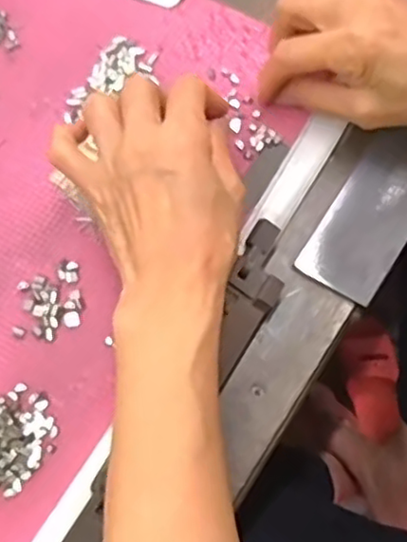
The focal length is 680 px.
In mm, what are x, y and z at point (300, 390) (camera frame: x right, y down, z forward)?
(56, 68, 380)

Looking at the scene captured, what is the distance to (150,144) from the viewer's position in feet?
1.079

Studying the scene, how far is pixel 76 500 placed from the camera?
0.359 meters

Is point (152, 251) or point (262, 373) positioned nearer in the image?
point (152, 251)

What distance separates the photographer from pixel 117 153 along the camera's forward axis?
0.340 metres

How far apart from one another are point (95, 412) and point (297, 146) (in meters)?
0.194

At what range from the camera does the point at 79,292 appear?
1.299 feet

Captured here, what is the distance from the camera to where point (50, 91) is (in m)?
0.438

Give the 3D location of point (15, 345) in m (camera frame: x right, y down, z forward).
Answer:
(-0.107, 0.043, 0.393)

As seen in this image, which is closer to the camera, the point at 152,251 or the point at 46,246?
the point at 152,251

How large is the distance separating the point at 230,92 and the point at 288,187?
2.86 inches

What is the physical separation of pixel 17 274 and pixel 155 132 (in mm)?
132

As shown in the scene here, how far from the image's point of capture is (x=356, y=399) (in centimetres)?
101.7

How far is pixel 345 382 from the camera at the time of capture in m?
1.029

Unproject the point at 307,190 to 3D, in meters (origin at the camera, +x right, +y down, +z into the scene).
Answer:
(0.064, -0.048, 0.405)

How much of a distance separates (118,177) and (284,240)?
0.115 metres

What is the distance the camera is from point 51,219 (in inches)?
16.28

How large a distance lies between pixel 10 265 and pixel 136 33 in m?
0.169

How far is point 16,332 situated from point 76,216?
0.077m

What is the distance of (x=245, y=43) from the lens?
0.432 metres
